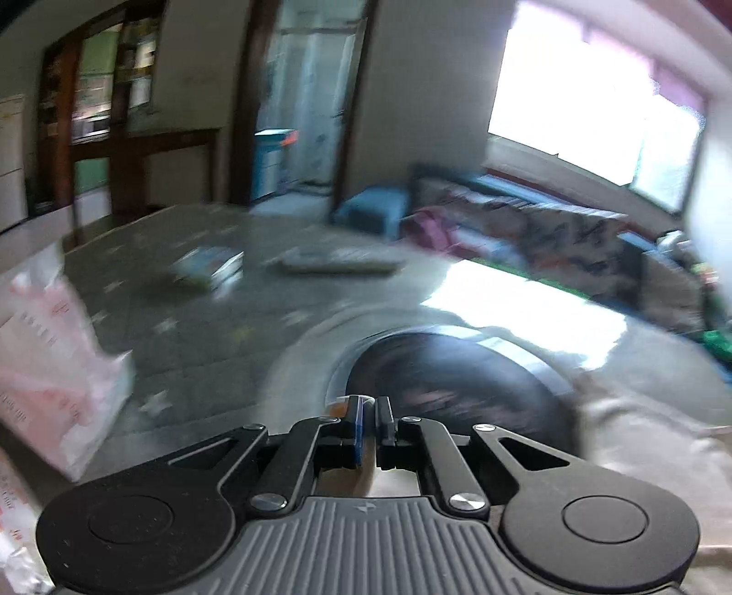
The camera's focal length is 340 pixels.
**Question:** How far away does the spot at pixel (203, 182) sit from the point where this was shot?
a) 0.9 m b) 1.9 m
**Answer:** b) 1.9 m

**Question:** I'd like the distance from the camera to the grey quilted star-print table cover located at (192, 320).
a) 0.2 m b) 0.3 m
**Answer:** b) 0.3 m

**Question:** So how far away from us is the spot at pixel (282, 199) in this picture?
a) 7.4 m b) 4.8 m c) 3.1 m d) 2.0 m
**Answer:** c) 3.1 m

